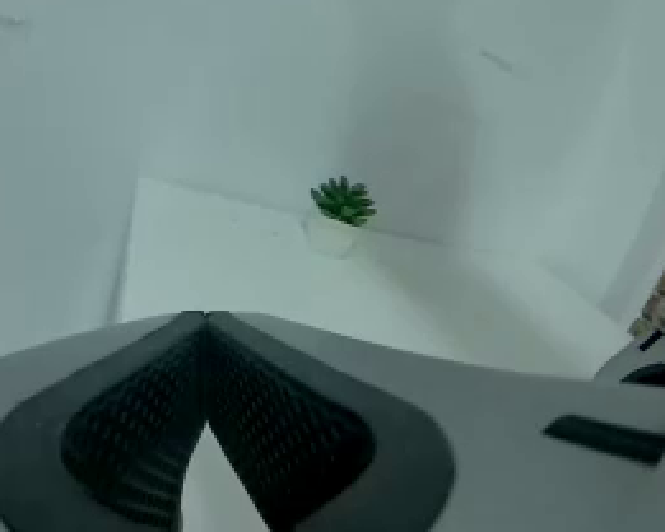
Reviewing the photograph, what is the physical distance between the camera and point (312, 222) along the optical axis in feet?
1.455

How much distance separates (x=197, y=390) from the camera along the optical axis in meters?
0.104

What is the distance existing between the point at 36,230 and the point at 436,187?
568 mm

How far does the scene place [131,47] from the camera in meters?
0.320

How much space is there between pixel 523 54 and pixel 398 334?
474 millimetres

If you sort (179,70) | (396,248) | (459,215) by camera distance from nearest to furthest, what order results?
(179,70)
(396,248)
(459,215)

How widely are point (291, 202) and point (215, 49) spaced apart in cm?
22.4

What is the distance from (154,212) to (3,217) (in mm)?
217

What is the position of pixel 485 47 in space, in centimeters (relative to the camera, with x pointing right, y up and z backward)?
(24.1, 29.3, -51.3)

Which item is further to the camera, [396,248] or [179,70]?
[396,248]

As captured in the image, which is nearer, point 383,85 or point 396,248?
point 383,85

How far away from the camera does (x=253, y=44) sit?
377 mm

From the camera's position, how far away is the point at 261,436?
0.091m

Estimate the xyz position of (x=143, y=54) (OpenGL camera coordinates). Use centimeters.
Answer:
(-19.4, 22.0, -33.1)

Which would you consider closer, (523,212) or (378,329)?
(378,329)

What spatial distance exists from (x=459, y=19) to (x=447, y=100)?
0.115m

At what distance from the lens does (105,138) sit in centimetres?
36.3

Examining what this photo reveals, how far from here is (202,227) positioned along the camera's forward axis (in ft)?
1.246

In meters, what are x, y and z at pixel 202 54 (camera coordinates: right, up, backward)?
(-0.133, 0.228, -0.359)

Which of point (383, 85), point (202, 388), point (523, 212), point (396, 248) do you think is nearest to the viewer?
point (202, 388)

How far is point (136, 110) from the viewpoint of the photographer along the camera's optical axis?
0.361 meters

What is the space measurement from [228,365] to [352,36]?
44.3 cm

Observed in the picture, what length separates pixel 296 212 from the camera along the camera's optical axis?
52.2cm
